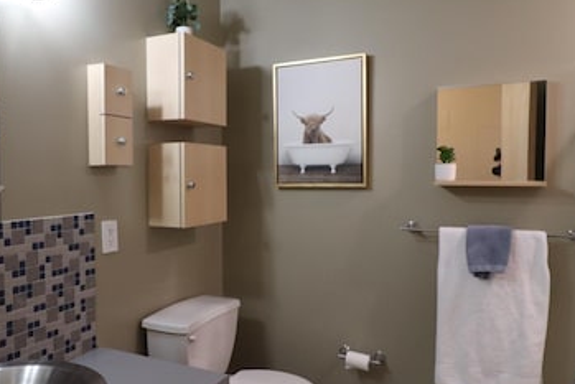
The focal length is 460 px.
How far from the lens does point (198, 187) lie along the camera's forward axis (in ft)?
6.97

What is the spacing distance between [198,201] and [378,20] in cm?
127

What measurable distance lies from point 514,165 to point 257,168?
48.9 inches

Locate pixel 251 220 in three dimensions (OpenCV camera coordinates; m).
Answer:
(-0.22, 0.16, 2.64)

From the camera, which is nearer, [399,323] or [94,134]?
[94,134]

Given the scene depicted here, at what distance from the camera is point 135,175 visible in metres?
1.98

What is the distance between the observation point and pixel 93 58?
1.75 metres

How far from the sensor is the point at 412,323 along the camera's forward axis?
236cm

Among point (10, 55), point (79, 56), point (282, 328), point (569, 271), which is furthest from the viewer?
point (282, 328)

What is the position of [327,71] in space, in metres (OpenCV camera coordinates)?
(0.19, -0.62, 2.46)

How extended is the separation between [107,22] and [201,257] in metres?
1.27

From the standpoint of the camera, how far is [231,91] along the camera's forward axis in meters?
2.66

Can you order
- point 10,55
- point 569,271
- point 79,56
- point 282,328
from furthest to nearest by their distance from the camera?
point 282,328 → point 569,271 → point 79,56 → point 10,55

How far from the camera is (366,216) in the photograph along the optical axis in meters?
2.42

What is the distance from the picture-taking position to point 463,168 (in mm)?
2196

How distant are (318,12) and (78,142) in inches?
57.6

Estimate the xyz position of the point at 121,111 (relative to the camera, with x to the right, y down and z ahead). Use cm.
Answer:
(-66, -32, 175)

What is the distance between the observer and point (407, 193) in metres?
2.35

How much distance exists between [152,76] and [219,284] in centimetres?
126

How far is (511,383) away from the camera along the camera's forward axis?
2.10 meters

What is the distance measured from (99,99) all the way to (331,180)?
1.25 meters

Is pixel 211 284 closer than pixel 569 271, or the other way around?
pixel 569 271

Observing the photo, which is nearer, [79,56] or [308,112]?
[79,56]
